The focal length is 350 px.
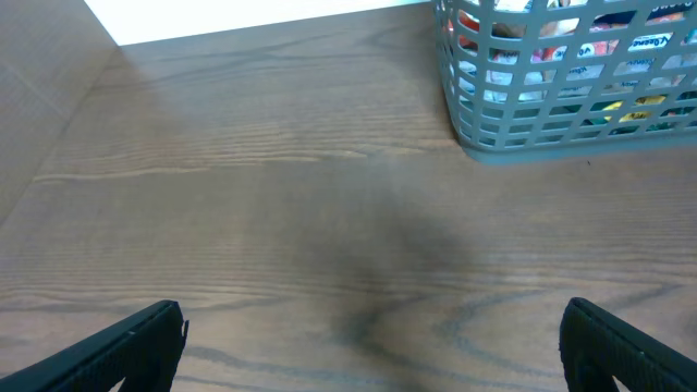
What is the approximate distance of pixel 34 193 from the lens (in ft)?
1.70

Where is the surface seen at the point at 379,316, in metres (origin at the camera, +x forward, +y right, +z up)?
(0.345, 0.028, -0.117)

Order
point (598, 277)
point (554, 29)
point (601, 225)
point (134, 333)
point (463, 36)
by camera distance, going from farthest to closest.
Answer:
point (601, 225) → point (598, 277) → point (463, 36) → point (554, 29) → point (134, 333)

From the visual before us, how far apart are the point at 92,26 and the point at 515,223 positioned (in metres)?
0.81

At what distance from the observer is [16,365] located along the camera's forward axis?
14.79 inches

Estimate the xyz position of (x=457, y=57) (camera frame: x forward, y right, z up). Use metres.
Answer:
(0.311, 0.094, 0.123)

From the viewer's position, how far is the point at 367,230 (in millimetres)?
399

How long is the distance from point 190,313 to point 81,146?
1.242ft

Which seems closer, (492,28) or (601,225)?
(492,28)

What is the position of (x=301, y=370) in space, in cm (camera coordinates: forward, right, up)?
(32.9, -4.7, -16.3)

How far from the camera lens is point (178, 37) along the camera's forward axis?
2.309 feet

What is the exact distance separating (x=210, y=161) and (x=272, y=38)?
0.29 metres

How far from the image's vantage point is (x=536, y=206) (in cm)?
38.3

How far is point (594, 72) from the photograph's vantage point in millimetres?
287

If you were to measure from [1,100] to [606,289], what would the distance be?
2.596ft

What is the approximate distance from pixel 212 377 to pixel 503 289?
0.29m

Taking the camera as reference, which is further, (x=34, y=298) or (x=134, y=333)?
(x=34, y=298)

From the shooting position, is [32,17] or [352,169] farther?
[32,17]

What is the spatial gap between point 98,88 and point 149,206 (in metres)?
0.34

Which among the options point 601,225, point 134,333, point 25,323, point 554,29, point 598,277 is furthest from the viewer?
point 25,323

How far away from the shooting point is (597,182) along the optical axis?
38.8cm

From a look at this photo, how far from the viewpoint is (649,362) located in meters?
0.06

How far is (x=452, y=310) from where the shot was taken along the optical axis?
0.34 meters
